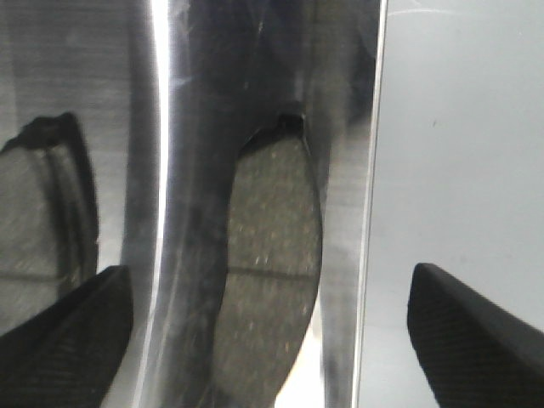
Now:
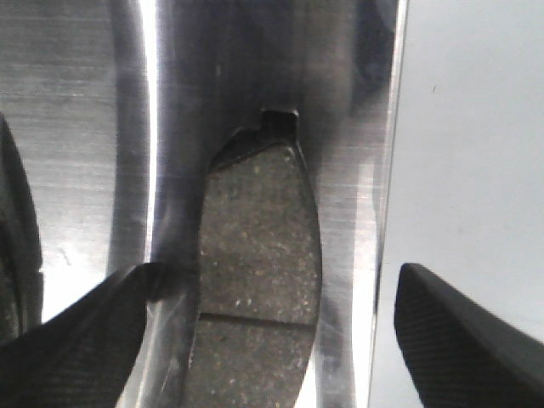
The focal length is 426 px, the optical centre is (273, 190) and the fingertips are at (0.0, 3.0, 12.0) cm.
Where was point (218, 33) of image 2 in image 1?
[246, 59]
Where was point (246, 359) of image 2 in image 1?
[262, 307]
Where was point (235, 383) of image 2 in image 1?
[254, 329]
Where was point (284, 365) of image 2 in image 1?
[292, 311]
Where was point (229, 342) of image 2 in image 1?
[249, 293]
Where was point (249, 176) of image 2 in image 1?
[268, 160]
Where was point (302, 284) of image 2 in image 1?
[306, 244]
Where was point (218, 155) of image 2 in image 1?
[245, 146]
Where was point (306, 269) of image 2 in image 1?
[309, 233]
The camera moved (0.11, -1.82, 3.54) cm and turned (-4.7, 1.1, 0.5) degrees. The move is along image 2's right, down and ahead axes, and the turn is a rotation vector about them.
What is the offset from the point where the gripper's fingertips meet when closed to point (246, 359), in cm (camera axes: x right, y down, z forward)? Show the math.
Match in image 1: (262, 307)
Lens distortion: small
With the camera's turn undone = (262, 307) rotated by (4.7, -1.1, -0.5) degrees = (255, 270)
Disparity in y = 270 - 359 = -89 px
Pixels from centre = 270 - 190 = 80 px
Depth = (focal length * move down - pixels from centre * move ahead) / disparity = (426 * (-1.82) - 80 * 3.54) / (-89) = (-775.32 - 283.2) / (-89) = -1058.52 / (-89) = 11.9 cm
Right of the camera = (x - centre x) * depth / focal length = (246 - 273) * 11.9 / 426 = -0.8 cm
Down from the camera = (y - centre y) * depth / focal length = (359 - 190) * 11.9 / 426 = 4.7 cm
From the fingertips = (right, down, depth) - fingertips = (-0.8, 4.7, 11.9) - (0.0, 3.0, 12.0) = (-0.8, 1.7, -0.1) cm
Would the fingertips close on that exact spot? maybe
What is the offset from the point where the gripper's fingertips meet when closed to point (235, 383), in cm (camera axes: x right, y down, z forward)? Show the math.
Match in image 1: (254, 329)
Lens distortion: small
With the camera's turn undone = (254, 329) rotated by (4.7, -1.1, -0.5) degrees = (247, 292)
Disparity in y = 292 - 383 = -91 px
Pixels from centre = 292 - 190 = 102 px
Depth = (focal length * move down - pixels from centre * move ahead) / disparity = (426 * (-1.82) - 102 * 3.54) / (-91) = (-775.32 - 361.08) / (-91) = -1136.4 / (-91) = 12.5 cm
Right of the camera = (x - centre x) * depth / focal length = (235 - 273) * 12.5 / 426 = -1.1 cm
Down from the camera = (y - centre y) * depth / focal length = (383 - 190) * 12.5 / 426 = 5.7 cm
From the fingertips = (right, down, depth) - fingertips = (-1.1, 5.7, 12.5) - (0.0, 3.0, 12.0) = (-1.1, 2.7, 0.5) cm
Would the fingertips close on that exact spot? no
